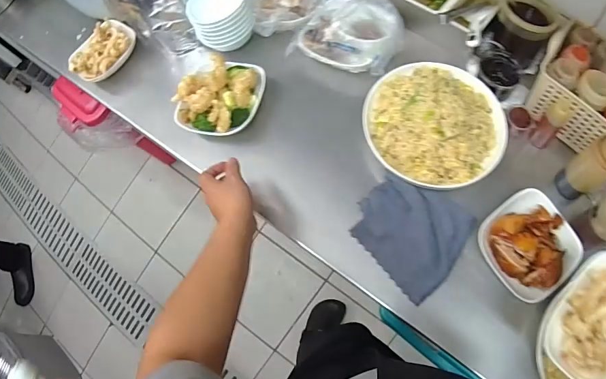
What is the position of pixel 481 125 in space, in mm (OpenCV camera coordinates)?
(284, -113, 633)

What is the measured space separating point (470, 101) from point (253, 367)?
3.736 feet

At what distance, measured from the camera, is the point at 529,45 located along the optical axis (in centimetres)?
67.1

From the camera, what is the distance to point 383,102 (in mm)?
685

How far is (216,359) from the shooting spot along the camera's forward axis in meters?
0.419

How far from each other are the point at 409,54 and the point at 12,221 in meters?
1.987

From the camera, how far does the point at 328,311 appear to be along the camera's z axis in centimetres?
132.6

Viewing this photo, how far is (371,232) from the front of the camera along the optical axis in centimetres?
64.0

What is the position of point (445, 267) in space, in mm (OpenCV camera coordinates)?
(218, 115, 610)

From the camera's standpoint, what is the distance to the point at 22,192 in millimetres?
1837

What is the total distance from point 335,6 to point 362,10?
0.181ft

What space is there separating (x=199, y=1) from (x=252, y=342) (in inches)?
44.09

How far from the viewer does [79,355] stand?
4.952ft

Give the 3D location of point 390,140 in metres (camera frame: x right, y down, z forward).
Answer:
(0.137, -0.081, 0.659)

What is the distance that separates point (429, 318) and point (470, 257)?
11.7cm

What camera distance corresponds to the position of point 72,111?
1.181 metres

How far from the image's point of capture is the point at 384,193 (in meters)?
0.649

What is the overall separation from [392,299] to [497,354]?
0.204 m
